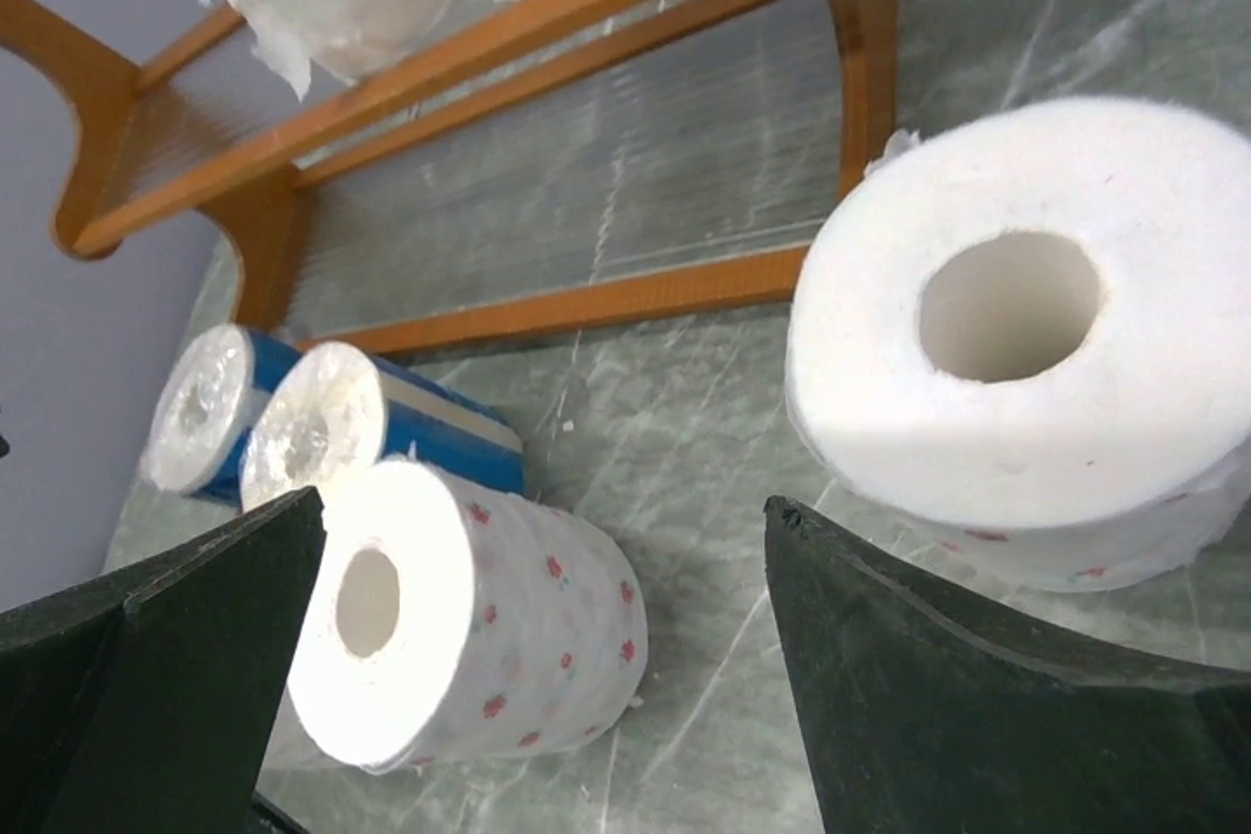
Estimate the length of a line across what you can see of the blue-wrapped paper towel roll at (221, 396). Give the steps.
Real size ≈ 10.0 cm
Edges: (182, 495), (248, 330)
Apparent size = √((248 - 182)² + (495 - 330)²) = 178 px
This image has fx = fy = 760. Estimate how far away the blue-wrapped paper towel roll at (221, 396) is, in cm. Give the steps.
Distance from the camera = focal length · real size / apparent size = 760 · 10.0 / 178 = 42.7 cm
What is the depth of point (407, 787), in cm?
39.8
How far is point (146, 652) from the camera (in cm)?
8.9
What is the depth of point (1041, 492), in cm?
16.3
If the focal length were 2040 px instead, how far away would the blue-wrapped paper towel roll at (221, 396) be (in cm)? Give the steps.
Distance from the camera = focal length · real size / apparent size = 2040 · 10.0 / 178 = 114.6 cm
